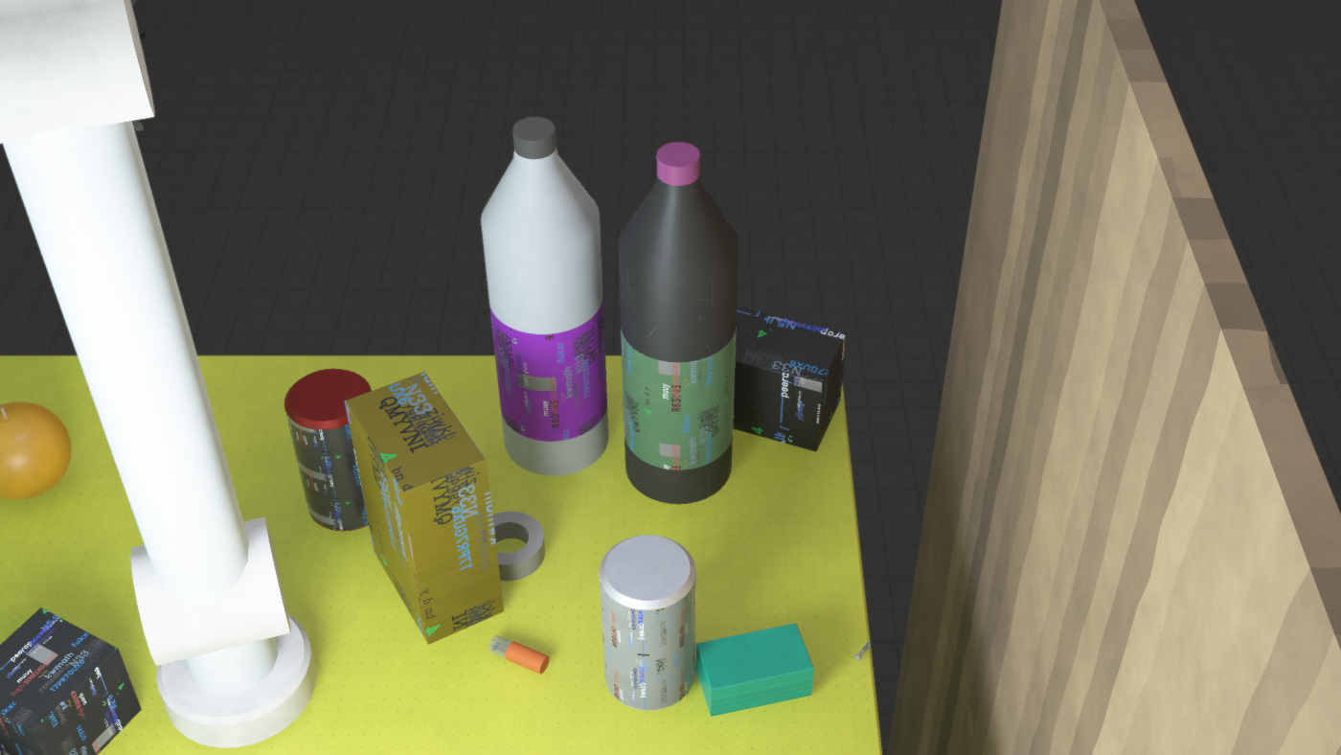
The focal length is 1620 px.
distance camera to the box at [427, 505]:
1.112m
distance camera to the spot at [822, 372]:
1.306m
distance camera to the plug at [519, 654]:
1.183m
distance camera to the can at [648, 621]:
1.087m
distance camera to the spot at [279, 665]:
1.149m
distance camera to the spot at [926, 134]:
3.007m
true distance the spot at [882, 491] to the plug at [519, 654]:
1.236m
